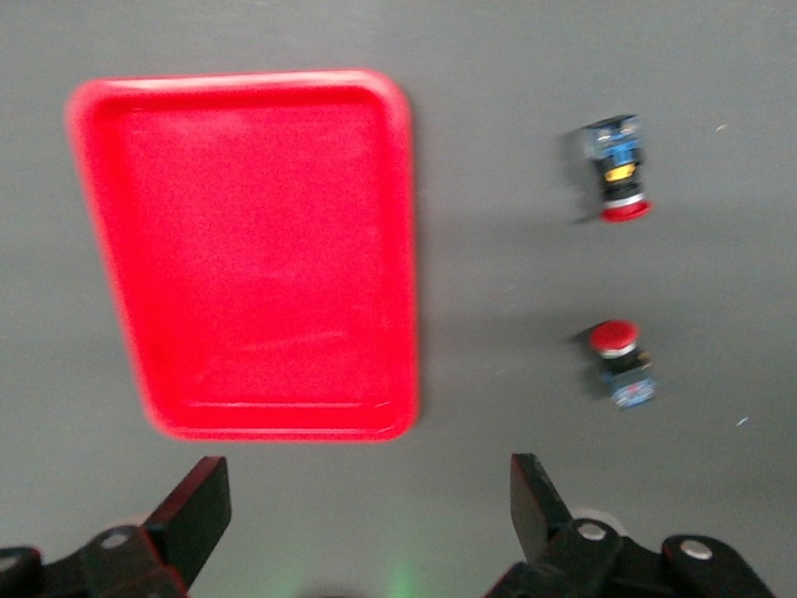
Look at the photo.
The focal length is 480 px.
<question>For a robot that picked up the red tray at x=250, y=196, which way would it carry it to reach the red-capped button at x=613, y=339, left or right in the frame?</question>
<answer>Right</answer>
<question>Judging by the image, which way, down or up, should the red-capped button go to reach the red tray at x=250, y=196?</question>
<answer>Up</answer>
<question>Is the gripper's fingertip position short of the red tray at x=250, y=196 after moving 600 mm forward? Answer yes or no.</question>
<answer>No</answer>
